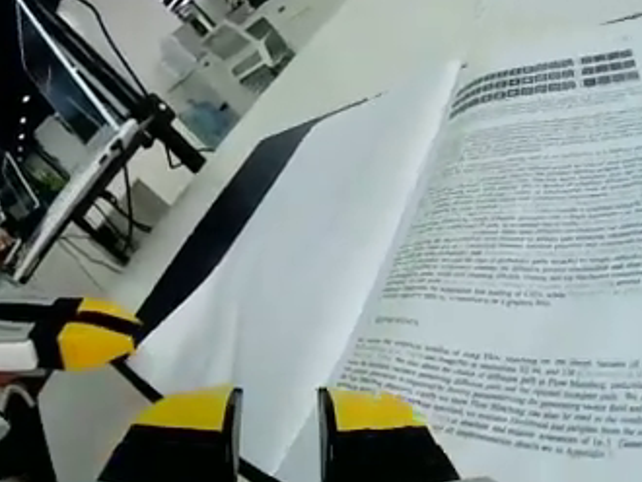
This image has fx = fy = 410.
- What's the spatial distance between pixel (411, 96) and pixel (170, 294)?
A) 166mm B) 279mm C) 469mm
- B
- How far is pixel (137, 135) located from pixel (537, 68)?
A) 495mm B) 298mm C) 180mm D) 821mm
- A
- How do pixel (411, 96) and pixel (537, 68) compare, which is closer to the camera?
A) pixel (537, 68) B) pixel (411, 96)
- A
